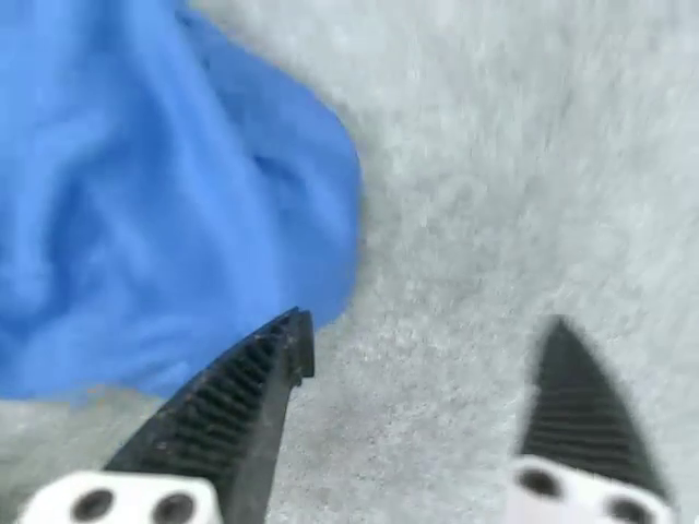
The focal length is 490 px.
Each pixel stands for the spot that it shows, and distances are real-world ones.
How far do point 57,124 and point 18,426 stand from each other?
121 millimetres

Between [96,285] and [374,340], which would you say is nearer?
[96,285]

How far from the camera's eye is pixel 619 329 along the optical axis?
11.15 inches

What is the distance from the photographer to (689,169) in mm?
271

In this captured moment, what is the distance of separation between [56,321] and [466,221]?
180mm

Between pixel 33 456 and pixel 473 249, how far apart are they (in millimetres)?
213

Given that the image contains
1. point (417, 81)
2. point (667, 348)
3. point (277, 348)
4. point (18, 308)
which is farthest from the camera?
point (667, 348)

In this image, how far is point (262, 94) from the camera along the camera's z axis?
187mm

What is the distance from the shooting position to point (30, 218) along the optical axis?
0.178 m

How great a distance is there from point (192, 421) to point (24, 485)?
168 mm

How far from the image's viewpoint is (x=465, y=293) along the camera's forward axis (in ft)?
0.813

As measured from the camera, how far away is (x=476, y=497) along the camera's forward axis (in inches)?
11.04

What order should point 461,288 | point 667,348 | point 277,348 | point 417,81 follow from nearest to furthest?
point 277,348 → point 417,81 → point 461,288 → point 667,348

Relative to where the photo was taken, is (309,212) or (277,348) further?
(309,212)

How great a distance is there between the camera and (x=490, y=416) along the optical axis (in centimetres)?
27.1

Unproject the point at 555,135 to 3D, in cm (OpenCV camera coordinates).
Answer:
(10.3, -5.8, 24.1)

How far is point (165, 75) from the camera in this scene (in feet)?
0.568

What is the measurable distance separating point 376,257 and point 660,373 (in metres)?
0.204

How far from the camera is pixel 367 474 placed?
0.255m

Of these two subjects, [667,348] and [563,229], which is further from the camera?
[667,348]

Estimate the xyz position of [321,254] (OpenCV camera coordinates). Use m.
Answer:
(-0.009, 0.000, 0.197)

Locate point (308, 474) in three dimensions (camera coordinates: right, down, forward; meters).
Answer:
(-0.017, 0.107, 0.244)

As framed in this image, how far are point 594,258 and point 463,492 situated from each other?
0.483 feet
